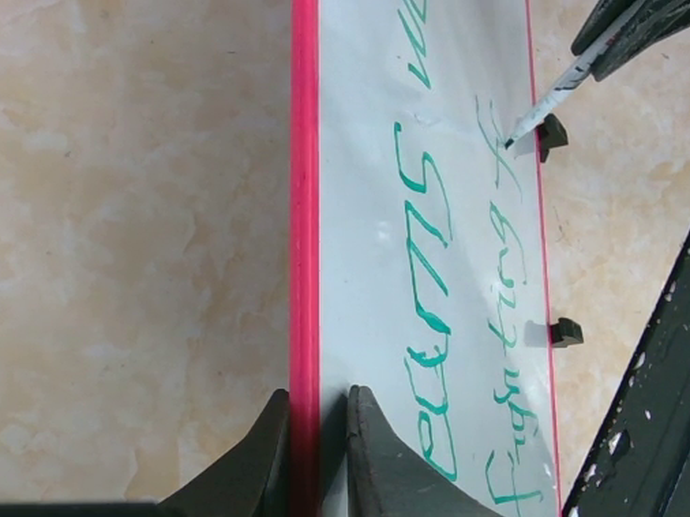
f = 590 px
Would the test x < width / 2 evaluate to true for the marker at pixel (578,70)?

no

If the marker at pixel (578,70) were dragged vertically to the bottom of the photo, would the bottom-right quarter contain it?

yes

